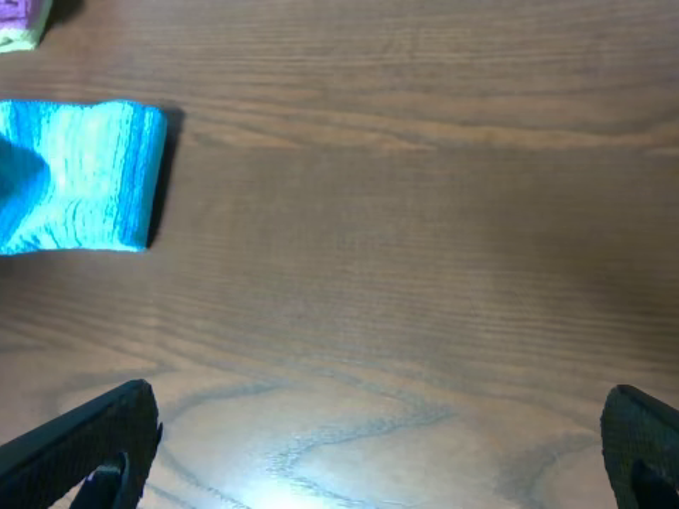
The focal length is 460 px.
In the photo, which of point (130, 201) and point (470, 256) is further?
point (130, 201)

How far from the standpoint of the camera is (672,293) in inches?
9.99

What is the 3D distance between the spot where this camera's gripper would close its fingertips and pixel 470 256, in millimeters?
220

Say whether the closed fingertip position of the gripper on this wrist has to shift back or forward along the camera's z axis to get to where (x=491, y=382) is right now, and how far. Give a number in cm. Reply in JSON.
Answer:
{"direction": "forward", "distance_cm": 17.4}

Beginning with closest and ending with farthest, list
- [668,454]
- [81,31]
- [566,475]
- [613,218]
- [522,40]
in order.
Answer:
[668,454], [566,475], [613,218], [522,40], [81,31]

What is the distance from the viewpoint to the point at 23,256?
40.9cm

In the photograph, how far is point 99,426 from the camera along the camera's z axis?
0.270 ft

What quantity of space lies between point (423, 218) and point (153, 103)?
0.901 feet

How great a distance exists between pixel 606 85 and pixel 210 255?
0.313 meters

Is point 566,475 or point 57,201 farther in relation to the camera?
point 57,201

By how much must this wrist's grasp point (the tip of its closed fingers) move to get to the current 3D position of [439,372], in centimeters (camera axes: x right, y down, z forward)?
(5.5, 3.8, 18.5)

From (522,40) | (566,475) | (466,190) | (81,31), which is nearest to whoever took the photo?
(566,475)

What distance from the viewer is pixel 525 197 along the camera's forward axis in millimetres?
299

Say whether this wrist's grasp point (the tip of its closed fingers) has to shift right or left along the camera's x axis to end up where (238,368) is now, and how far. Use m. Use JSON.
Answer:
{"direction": "left", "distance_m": 0.075}

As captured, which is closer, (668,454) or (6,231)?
(668,454)

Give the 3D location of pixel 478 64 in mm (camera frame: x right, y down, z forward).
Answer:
(107, -146, 342)

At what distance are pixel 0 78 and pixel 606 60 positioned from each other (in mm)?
577

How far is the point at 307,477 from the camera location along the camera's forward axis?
283 millimetres

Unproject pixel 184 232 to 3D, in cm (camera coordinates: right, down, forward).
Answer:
(-12.0, -1.7, 36.9)

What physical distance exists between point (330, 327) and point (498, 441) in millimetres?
125

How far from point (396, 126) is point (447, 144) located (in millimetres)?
43

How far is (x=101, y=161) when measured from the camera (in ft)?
1.201

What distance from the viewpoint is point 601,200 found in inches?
11.15

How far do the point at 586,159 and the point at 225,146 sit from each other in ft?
0.903

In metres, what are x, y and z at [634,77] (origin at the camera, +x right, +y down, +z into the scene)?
(0.206, -0.124, 0.303)

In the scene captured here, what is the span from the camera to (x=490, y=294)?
0.285 metres

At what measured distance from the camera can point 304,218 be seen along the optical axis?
13.47 inches
